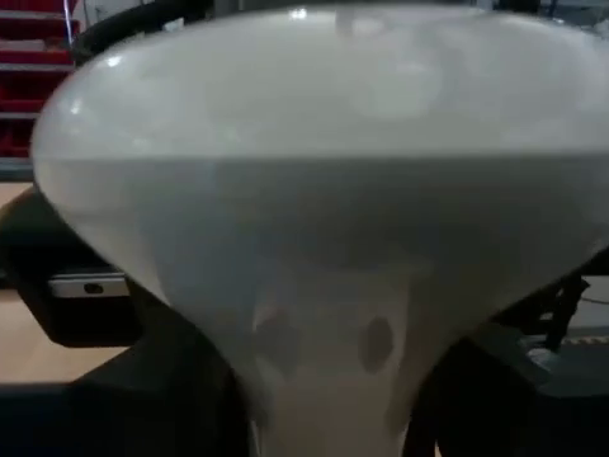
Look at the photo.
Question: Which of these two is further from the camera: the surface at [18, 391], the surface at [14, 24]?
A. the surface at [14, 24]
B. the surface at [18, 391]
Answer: A. the surface at [14, 24]

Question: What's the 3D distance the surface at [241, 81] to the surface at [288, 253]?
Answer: 2.2 centimetres

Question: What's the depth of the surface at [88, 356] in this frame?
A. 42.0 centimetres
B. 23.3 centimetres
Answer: A. 42.0 centimetres

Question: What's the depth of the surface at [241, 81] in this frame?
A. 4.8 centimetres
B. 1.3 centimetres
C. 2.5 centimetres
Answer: A. 4.8 centimetres

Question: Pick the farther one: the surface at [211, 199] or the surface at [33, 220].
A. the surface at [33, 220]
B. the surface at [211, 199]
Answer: A. the surface at [33, 220]

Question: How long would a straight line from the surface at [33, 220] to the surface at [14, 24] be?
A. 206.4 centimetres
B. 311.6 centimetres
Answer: B. 311.6 centimetres

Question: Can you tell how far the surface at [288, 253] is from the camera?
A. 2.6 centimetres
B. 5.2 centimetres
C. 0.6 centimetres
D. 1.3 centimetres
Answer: B. 5.2 centimetres

